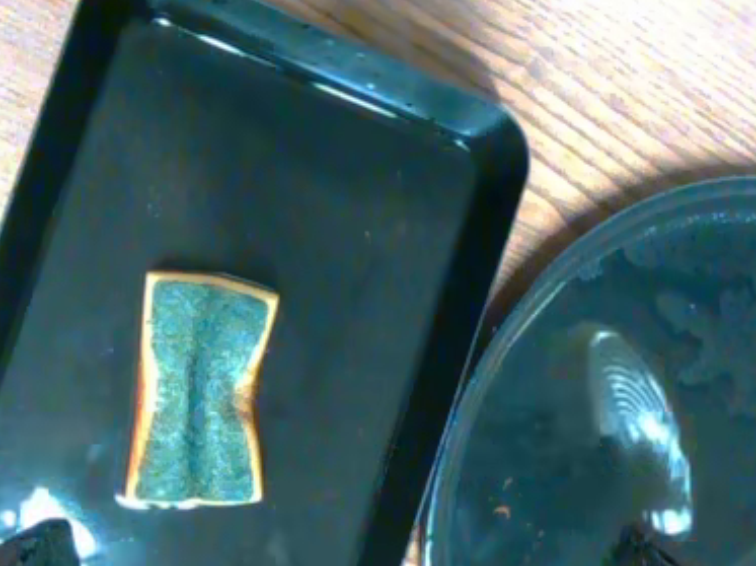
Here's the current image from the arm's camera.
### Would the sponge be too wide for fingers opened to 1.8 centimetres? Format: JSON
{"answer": true}

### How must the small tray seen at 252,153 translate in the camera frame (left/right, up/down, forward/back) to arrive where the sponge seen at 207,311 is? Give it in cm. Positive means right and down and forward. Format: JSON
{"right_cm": -1, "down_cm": 7, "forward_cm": -3}

